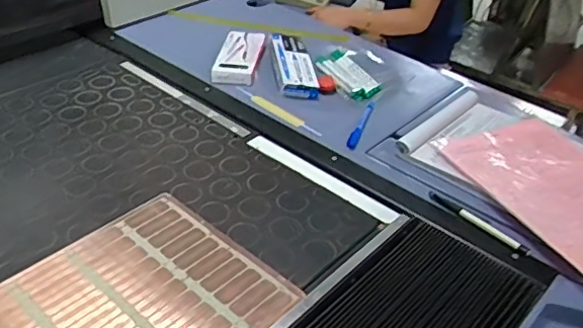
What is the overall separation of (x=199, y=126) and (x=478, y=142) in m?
0.436

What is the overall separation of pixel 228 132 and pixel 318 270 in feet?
1.043

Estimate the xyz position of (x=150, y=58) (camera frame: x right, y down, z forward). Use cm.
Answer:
(-27.0, -20.2, 109.3)

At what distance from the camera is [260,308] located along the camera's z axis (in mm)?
625

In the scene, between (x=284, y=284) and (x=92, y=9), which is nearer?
(x=284, y=284)

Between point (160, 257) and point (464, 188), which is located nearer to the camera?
point (160, 257)

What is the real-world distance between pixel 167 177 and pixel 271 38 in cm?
45.0

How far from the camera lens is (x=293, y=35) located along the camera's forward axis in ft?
3.829

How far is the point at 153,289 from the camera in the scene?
628 mm

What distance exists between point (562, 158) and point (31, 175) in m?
0.763

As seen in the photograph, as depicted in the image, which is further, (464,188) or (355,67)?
(355,67)

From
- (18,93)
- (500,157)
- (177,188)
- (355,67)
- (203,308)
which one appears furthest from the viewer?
(355,67)

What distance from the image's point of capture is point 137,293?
2.053 feet

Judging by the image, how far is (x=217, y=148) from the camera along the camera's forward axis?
0.855m

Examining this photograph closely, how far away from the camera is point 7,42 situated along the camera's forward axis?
105.5 centimetres

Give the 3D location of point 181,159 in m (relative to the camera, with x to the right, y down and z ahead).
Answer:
(-0.157, -0.006, 0.815)

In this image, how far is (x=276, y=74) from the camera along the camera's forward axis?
41.39 inches

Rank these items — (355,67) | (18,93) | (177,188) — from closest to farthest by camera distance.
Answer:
1. (177,188)
2. (18,93)
3. (355,67)

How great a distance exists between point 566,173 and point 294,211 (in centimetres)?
37.7

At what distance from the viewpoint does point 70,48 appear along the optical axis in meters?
1.115

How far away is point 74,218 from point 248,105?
0.358 metres

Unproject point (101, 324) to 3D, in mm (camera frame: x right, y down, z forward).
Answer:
(-198, 167, 596)

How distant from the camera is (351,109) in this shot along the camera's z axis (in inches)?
37.70
